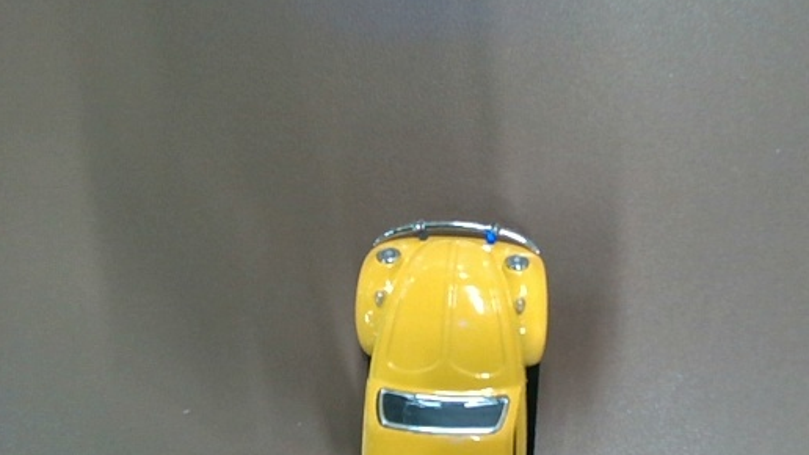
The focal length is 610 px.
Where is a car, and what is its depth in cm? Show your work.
Location: (453, 298)
Edges: (362, 428), (527, 428)
Size in the image = 527 - 362 = 165 px
True size ~ 3.7 cm
Distance = focal length * true size / size in the image = 610 * 3.7 / 165 = 13.7 cm
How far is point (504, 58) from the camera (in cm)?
15.4
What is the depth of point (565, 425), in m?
0.17
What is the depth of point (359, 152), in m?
0.16
